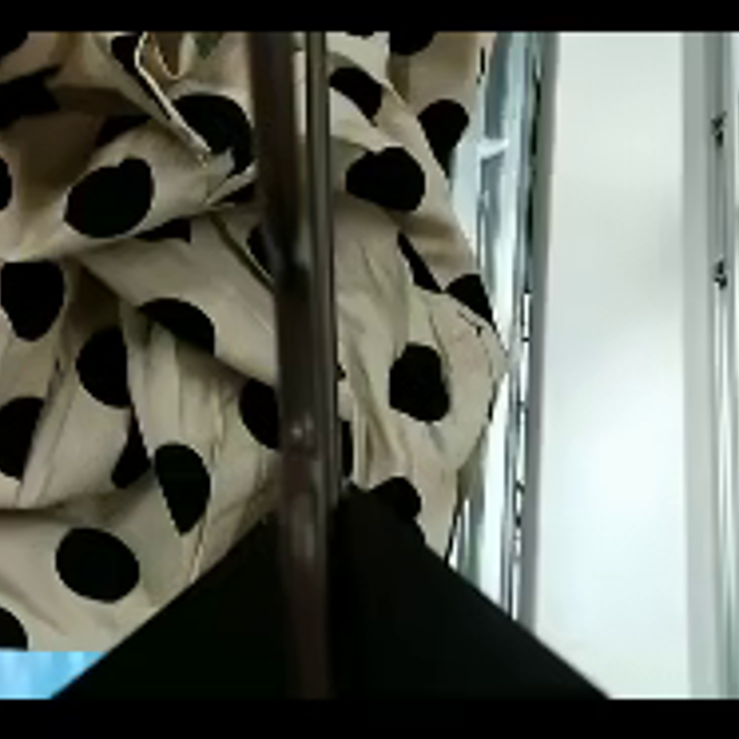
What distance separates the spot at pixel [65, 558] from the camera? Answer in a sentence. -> Its depth is about 32.3 centimetres.
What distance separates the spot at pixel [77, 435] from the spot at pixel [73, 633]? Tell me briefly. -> Close to 6.8 centimetres.
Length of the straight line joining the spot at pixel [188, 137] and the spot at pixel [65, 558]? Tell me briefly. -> About 14.9 centimetres.
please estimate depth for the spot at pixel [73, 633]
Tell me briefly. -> Estimated at 31.8 centimetres.
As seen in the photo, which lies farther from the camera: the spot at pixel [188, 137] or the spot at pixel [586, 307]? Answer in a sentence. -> The spot at pixel [586, 307] is deeper.
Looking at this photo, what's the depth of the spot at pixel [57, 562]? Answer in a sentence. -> It's roughly 32.2 centimetres from the lens.
